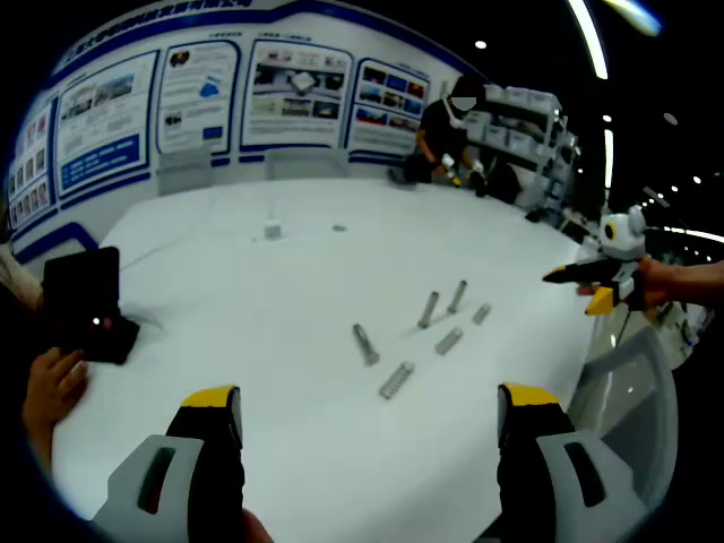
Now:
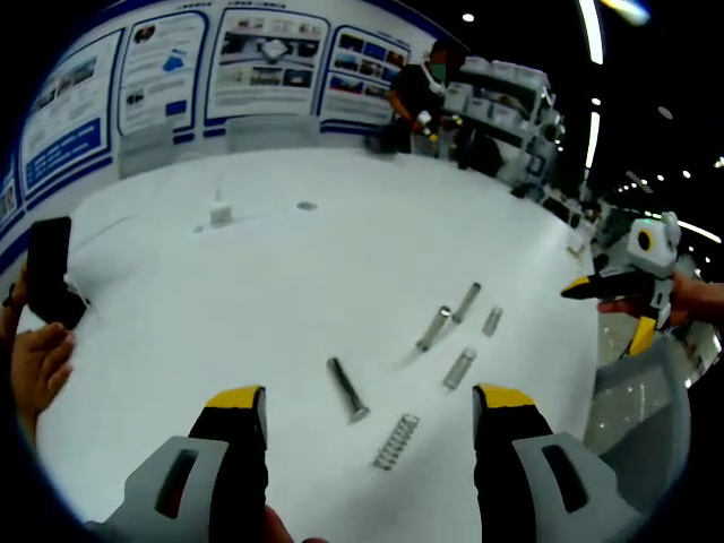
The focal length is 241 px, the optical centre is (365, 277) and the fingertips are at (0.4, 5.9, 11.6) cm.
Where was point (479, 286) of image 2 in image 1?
[465, 283]
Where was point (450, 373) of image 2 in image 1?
[441, 342]
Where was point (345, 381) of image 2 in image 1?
[364, 336]
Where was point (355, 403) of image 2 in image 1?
[370, 351]
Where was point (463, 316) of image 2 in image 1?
[457, 307]
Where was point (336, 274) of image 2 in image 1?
[363, 275]
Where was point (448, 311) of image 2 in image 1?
[440, 294]
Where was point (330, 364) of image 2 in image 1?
[354, 329]
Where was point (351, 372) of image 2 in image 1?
[368, 335]
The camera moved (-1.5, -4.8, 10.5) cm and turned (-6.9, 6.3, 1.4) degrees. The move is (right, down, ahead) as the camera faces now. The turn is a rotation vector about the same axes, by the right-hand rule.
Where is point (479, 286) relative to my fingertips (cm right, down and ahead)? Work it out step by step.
Match in image 1: (465, 283)
Lens distortion: small
Without the rotation = (465, 283) rotated by (6.9, -6.3, -1.4) degrees = (435, 252)
Disparity in x = 435 - 479 = -44 px
Pixels from centre = 435 - 365 = 70 px
Depth = (focal length × move right - pixels from centre × move ahead) / disparity = (241 × (-1.5) - 70 × 10.5) / (-44) = (-361.5 - 735) / (-44) = -1096.5 / (-44) = 24.9 cm
Right of the camera ≈ 12.7 cm
Down from the camera ≈ 1.1 cm
Offset = (right, down, depth) - fingertips = (12.7, 1.1, 24.9) - (0.4, 5.9, 11.6) = (12.3, -4.8, 13.3) cm
Between the fingers? no
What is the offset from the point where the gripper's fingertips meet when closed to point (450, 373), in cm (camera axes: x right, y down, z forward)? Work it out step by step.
Match in image 1: (441, 342)
Lens distortion: too large to triangulate
Depth ≈ 21.4 cm
Right of the camera ≈ 8.4 cm
Down from the camera ≈ 9.6 cm
Offset = (right, down, depth) - fingertips = (8.4, 9.6, 21.4) - (0.4, 5.9, 11.6) = (8.0, 3.7, 9.8) cm
Between the fingers? no
